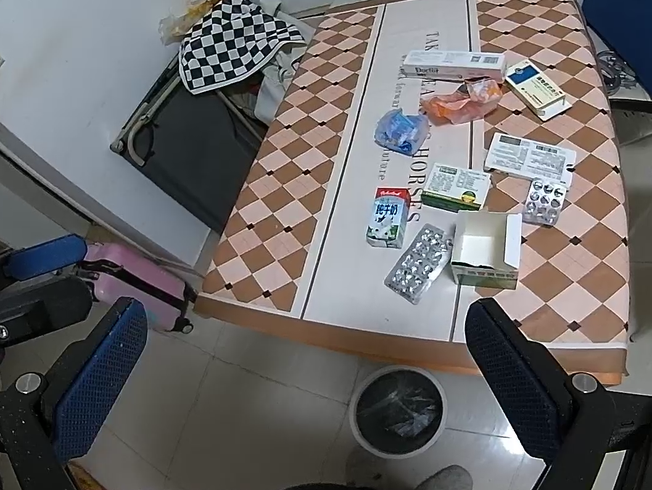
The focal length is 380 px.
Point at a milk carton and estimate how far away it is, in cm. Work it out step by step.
Location: (388, 218)
Opposite edges: (383, 246), (394, 188)
Apparent size = √((394 - 383)² + (246 - 188)²) = 59 px
Real size ≈ 8.9 cm
Distance = focal length × real size / apparent size = 380 × 8.9 / 59 = 57.3 cm
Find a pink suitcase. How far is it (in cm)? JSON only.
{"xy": [137, 275], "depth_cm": 128.4}
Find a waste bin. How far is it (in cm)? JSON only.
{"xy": [399, 409], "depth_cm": 93.7}
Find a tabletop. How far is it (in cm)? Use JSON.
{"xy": [285, 167], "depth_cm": 73.2}
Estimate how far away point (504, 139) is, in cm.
54.3
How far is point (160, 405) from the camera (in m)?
1.314
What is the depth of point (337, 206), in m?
0.628
